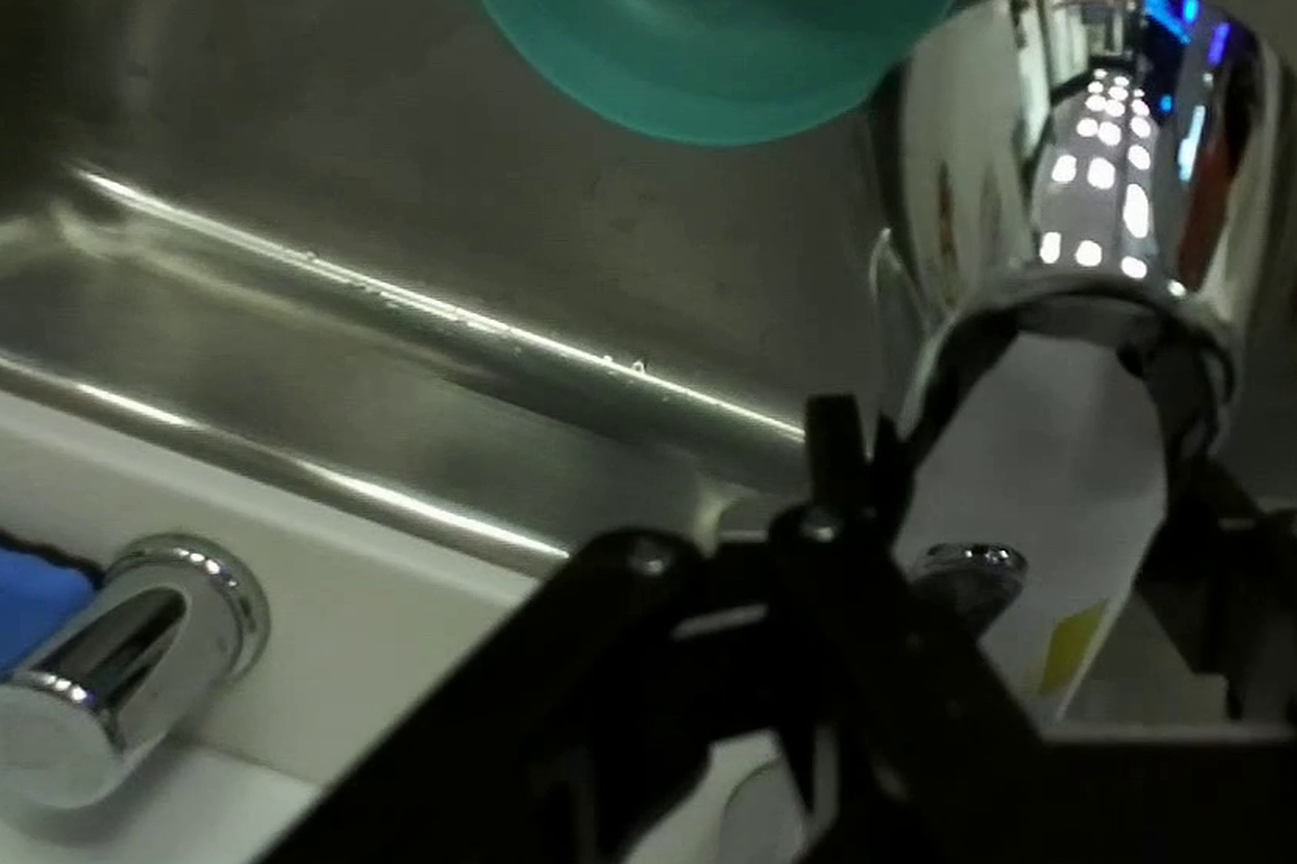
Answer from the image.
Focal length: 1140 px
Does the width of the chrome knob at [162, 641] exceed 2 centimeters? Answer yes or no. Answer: yes
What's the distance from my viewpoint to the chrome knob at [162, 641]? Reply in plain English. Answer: Somewhere near 33.4 centimeters.
